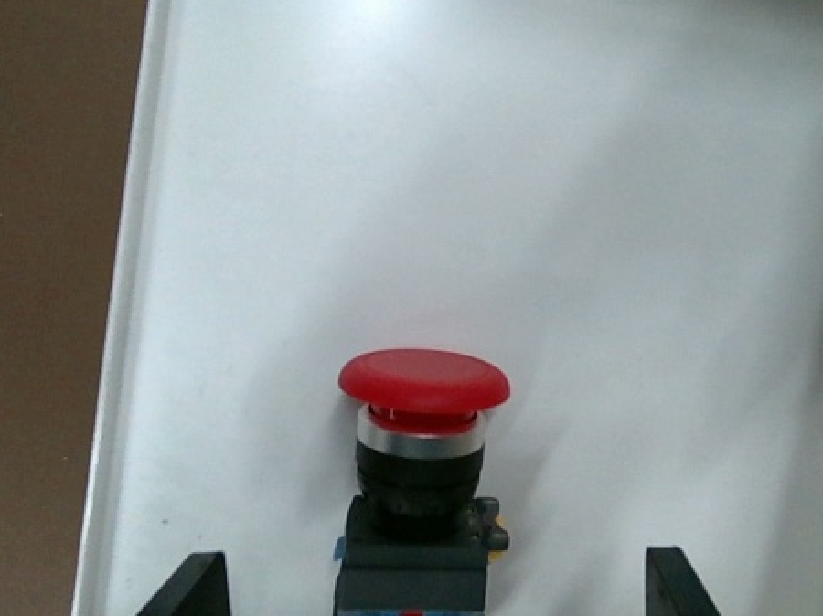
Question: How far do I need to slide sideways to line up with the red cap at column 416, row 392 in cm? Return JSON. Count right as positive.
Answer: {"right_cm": -0.4}

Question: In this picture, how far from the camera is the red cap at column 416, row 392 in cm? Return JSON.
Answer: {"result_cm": 15.1}

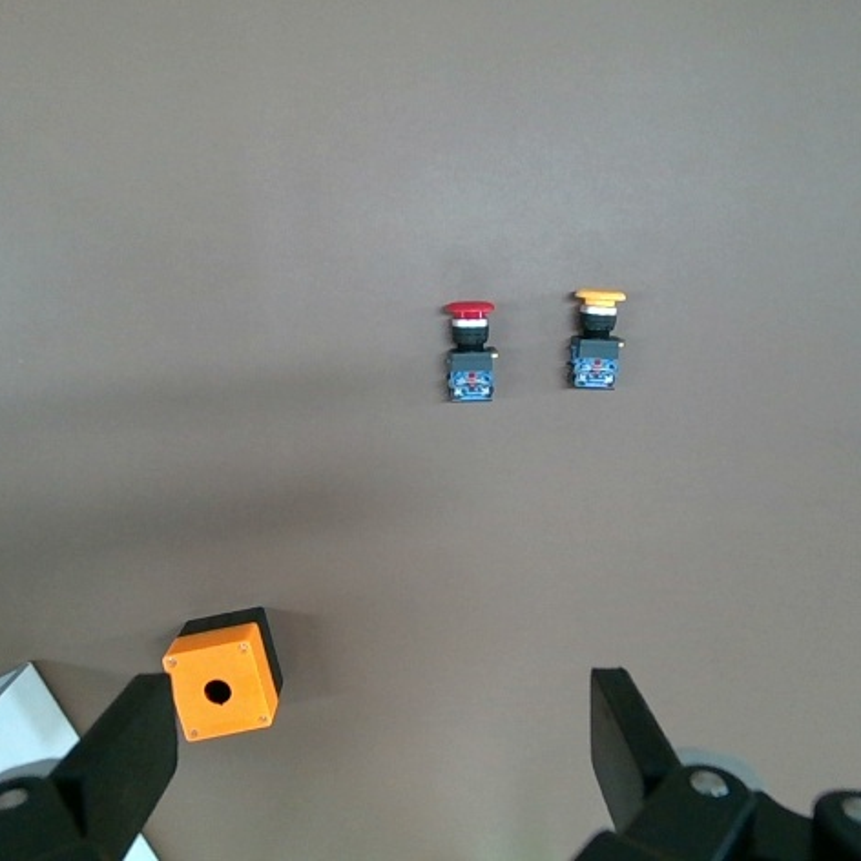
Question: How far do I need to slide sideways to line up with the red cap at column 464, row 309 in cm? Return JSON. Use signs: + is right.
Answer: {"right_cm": 4.2}

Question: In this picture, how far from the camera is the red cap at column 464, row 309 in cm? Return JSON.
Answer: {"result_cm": 54.9}

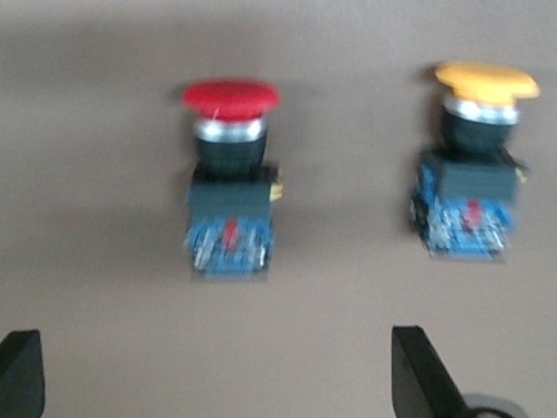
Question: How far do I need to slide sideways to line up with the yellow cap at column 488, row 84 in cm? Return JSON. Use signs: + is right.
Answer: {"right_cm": 10.1}

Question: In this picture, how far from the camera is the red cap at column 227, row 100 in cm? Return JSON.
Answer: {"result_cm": 23.0}

